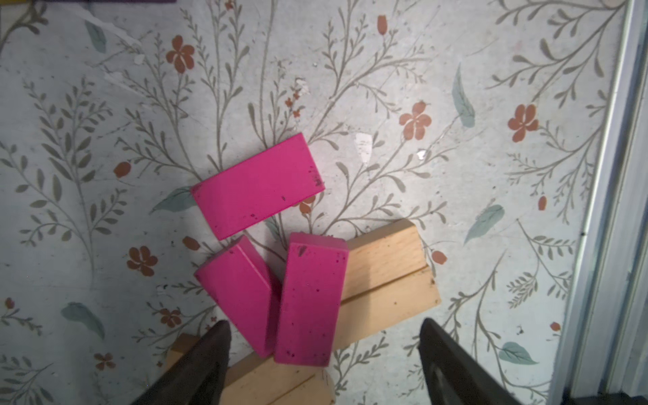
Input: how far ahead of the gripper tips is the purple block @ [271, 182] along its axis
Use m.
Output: Estimated 0.04 m.
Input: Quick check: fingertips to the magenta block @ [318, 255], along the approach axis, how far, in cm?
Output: 2 cm or so.
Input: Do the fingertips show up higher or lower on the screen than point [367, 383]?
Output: In the 2D image, the fingertips appear higher than point [367, 383].
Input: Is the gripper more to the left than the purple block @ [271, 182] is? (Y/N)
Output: N
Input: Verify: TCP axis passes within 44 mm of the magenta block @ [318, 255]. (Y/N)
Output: Y
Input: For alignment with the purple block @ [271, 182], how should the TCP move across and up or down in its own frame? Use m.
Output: You'd move 0.03 m left and 0.05 m up.
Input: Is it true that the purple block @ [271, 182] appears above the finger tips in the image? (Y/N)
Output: Y.
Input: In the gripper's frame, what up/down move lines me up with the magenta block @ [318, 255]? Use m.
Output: Move 0.02 m up.
